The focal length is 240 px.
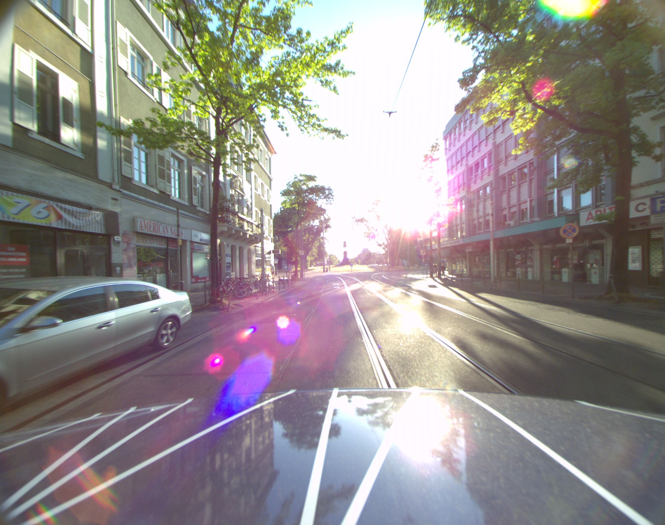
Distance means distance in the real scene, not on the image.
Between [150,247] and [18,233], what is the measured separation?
450 centimetres

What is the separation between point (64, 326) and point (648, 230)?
20934 mm

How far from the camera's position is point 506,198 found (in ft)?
70.1

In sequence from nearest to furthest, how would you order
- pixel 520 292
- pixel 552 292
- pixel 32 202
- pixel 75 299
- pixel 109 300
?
pixel 75 299, pixel 109 300, pixel 32 202, pixel 552 292, pixel 520 292

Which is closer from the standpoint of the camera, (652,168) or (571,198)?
(652,168)

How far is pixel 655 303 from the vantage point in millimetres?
7590

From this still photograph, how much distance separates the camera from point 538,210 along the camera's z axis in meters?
17.3

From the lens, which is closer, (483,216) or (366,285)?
(366,285)

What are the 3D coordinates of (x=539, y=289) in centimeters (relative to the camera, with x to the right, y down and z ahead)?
(1043, 135, 1199)

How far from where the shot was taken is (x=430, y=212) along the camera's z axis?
26.0 meters

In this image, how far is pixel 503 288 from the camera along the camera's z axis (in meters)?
13.3

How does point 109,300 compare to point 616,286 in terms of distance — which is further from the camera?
point 616,286

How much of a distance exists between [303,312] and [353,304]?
2016 mm

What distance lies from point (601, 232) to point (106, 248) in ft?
78.7

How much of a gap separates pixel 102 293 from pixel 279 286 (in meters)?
15.5

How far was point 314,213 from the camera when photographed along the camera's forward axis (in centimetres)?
2826

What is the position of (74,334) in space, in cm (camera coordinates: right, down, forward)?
(-341, 96, 325)

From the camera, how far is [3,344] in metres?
2.63

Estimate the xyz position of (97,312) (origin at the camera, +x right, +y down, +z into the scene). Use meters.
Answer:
(-3.57, 0.76, 3.74)

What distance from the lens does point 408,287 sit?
1479cm

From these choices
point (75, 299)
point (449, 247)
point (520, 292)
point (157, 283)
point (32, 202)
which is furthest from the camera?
point (449, 247)

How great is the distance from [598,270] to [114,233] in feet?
78.5

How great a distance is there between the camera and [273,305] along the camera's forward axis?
10.8m
